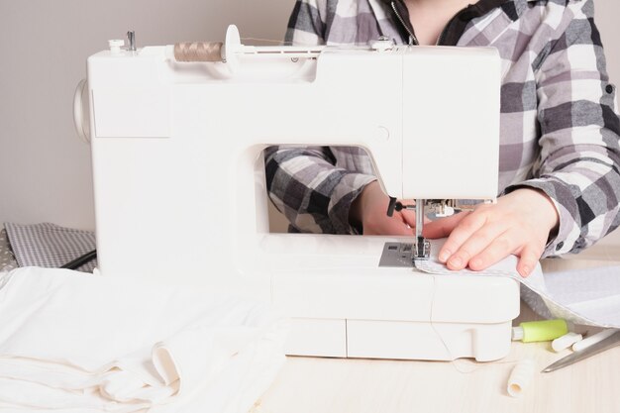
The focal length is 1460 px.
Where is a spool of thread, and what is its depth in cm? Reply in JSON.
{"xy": [540, 330], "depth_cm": 131.4}
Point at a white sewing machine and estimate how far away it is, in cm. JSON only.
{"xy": [222, 187], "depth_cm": 130.8}
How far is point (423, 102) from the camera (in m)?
1.25
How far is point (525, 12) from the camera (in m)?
1.59
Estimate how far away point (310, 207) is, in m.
1.59
